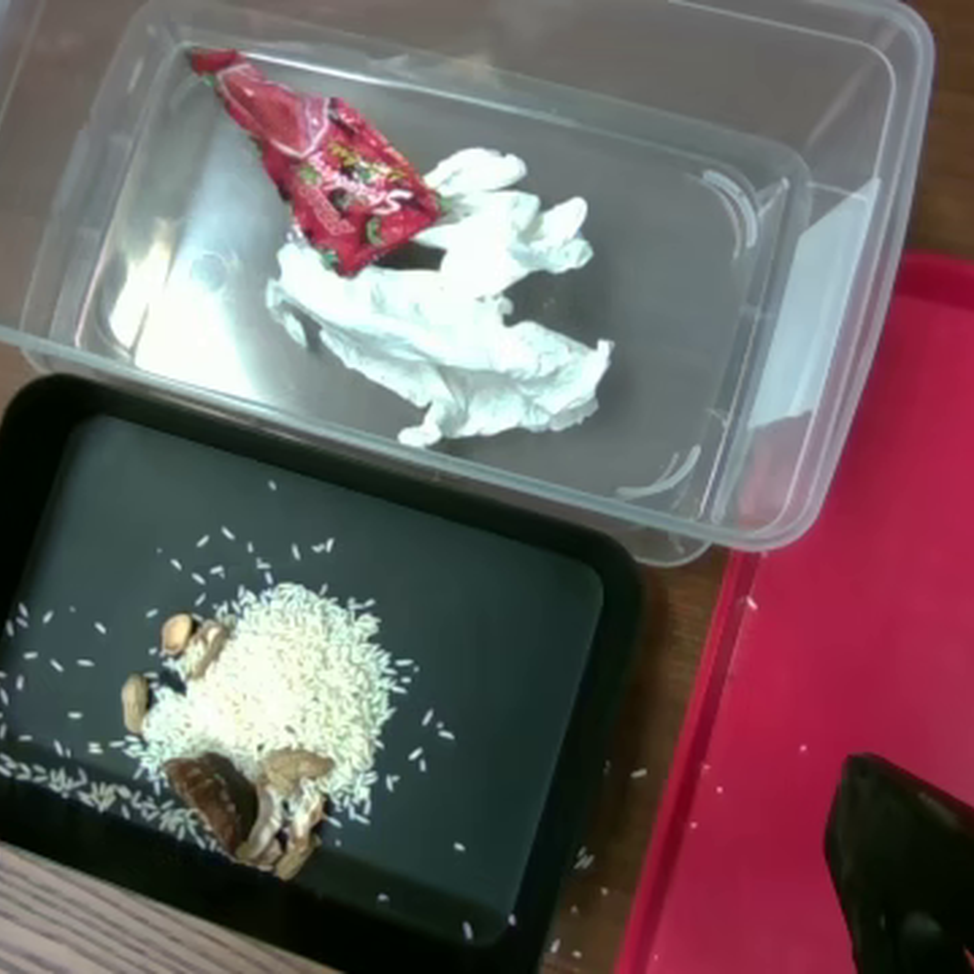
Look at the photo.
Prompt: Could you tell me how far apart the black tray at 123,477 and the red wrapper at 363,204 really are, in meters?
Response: ~0.159 m

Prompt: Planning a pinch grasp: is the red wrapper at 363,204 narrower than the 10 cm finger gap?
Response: yes

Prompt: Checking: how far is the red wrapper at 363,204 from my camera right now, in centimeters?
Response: ~36.2 cm

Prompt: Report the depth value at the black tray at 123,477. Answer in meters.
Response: ~0.392 m

